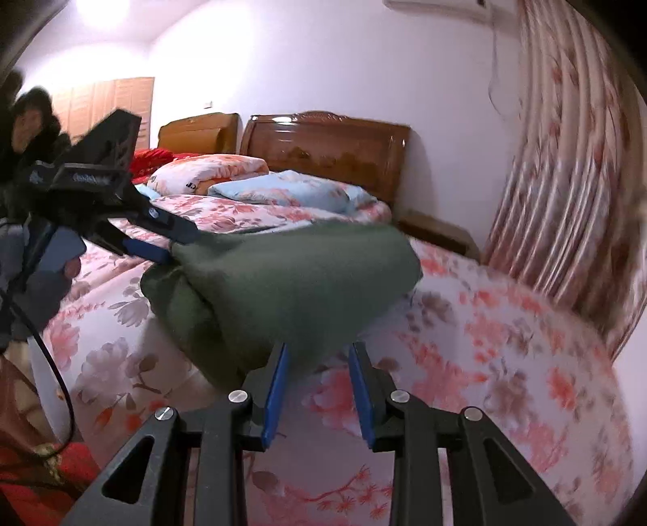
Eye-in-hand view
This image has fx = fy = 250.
Report the depth value at the spot at pixel 481,142. Reply in plain English.

The spot at pixel 481,142 lies at roughly 1.210 m from the camera.

Give me the direct distance from the spot at pixel 366,460 to the spot at pixel 304,337. Reply in plain English.

The spot at pixel 366,460 and the spot at pixel 304,337 sit about 0.100 m from each other.

How far into the scene is the spot at pixel 307,493, counting from the camera? Reply in plain English.

The spot at pixel 307,493 is at a depth of 0.115 m.

How do the spot at pixel 398,195 and the spot at pixel 366,460 compare, which is closer to the camera? Reply in plain English.

Of the spot at pixel 398,195 and the spot at pixel 366,460, the shallower in depth is the spot at pixel 366,460.

Depth estimate for the spot at pixel 304,337, please. Reply in plain English.

Relative to the camera, the spot at pixel 304,337 sits at a depth of 0.164 m.

In this picture, how far from the camera is the spot at pixel 368,114? Reply in plain English.

The spot at pixel 368,114 appears at a camera distance of 1.534 m.

The spot at pixel 279,442 closer than 0.3 m to the lens?

Yes.

need distance the spot at pixel 307,493 to the spot at pixel 398,195
Reply in plain English.

The real-world distance between the spot at pixel 307,493 and the spot at pixel 398,195 is approximately 1.862 m.

